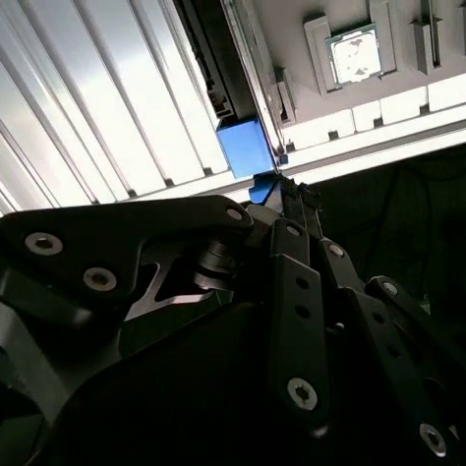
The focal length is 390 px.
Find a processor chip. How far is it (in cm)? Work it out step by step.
Pixel: (353, 49)
Edges: (349, 33), (361, 79)
Size in pixels = √((361 - 349)² + (79 - 33)²) = 48 px
Real size ≈ 3.4 cm
Depth = focal length × real size / size in pixels = 390 × 3.4 / 48 = 27.6 cm
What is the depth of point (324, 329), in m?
0.084
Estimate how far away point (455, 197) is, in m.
1.315
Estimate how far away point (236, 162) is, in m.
0.188
